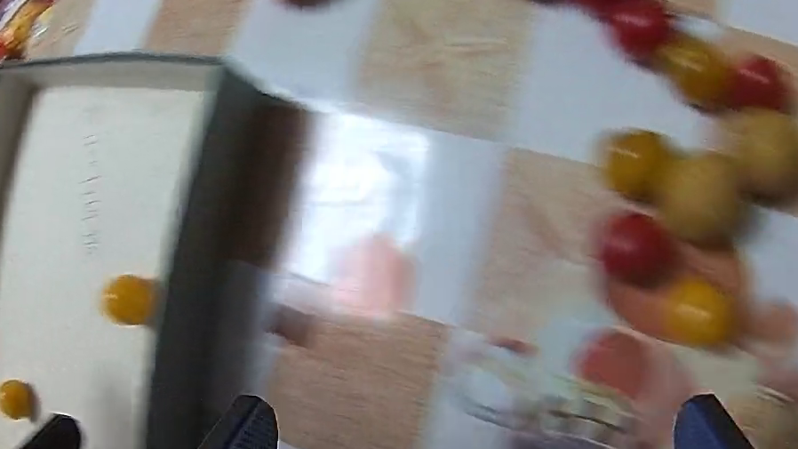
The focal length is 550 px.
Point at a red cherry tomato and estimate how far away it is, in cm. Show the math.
Location: (637, 247)
Edge pixels: (627, 281), (646, 214)
Span in pixels = sqrt((646 - 627)^2 + (281 - 214)^2) = 70 px
True span ≈ 2.1 cm
Depth = focal length * true span / span in pixels = 550 * 2.1 / 70 = 16.5 cm
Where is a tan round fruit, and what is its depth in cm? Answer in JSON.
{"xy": [701, 204], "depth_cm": 15.0}
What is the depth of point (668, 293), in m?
0.170
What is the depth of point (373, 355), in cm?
19.0
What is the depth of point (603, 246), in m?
0.161
